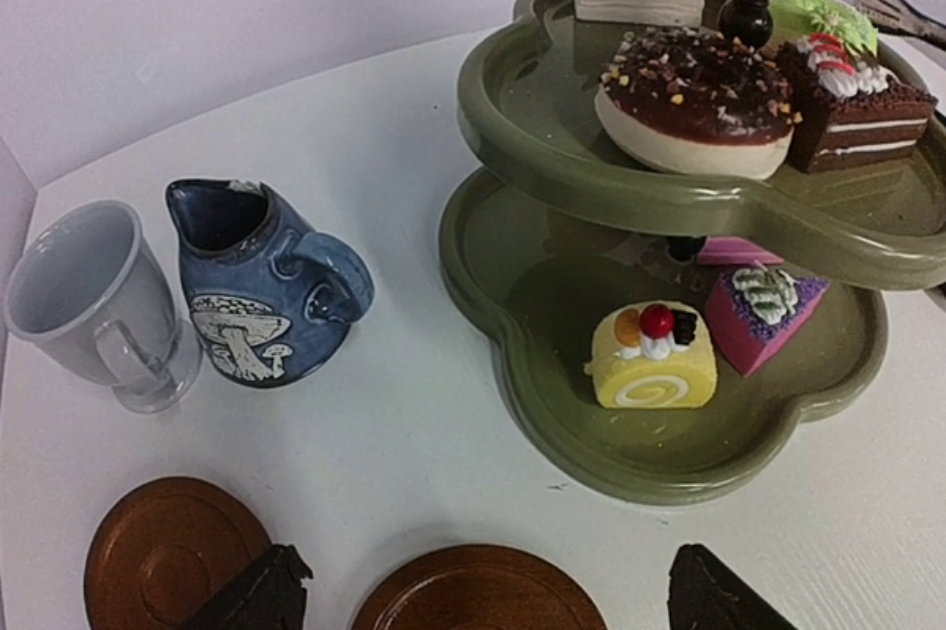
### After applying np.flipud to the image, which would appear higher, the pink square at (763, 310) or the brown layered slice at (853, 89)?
the pink square

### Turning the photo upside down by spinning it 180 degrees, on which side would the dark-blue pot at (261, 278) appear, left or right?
right

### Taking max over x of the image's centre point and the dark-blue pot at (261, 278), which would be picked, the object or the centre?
the centre

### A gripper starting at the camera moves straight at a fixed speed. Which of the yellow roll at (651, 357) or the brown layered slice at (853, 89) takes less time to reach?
the brown layered slice

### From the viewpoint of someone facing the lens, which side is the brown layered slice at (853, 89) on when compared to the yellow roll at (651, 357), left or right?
left

